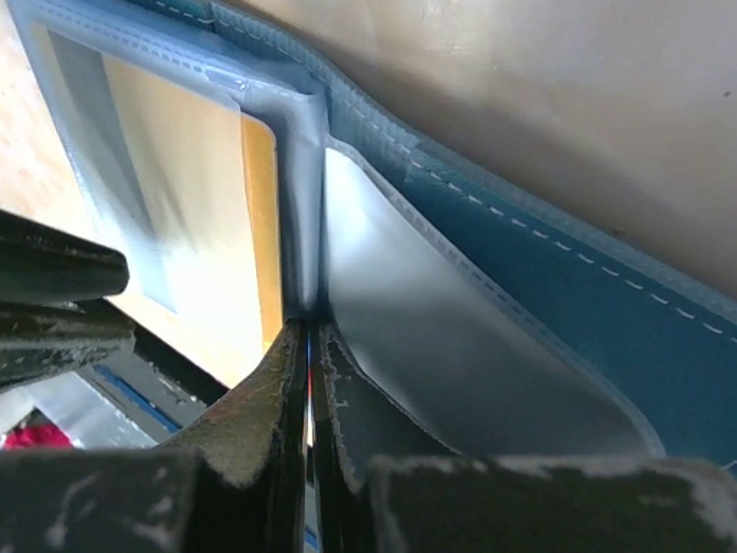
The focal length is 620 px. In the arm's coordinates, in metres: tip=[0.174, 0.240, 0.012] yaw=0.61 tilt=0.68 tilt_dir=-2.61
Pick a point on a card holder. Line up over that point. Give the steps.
Card holder: at (720, 389)
Spot straight below the gripper: (322, 317)
Gap right in the picture ≈ 0.070 m
Gap up in the picture ≈ 0.053 m (as if seen from straight overhead; perspective puts the point's pixel below the landing spot)
Picture right, in the arm's axes = (cos(yaw), sin(yaw)) = (cos(0.61), sin(0.61)) = (0.820, 0.573)
Picture up, in the arm's axes = (-sin(yaw), cos(yaw)) = (-0.573, 0.820)
Move = gap right × picture right + gap up × picture up = 0.070 × (0.820, 0.573) + 0.053 × (-0.573, 0.820) = (0.027, 0.084) m
Goal = tip + move = (0.174, 0.240) + (0.027, 0.084) = (0.201, 0.324) m
Length of the move = √(0.027² + 0.084²) = 0.088 m
Lined up before the move (within 0.02 m)? 0.088 ≥ 0.02, so no
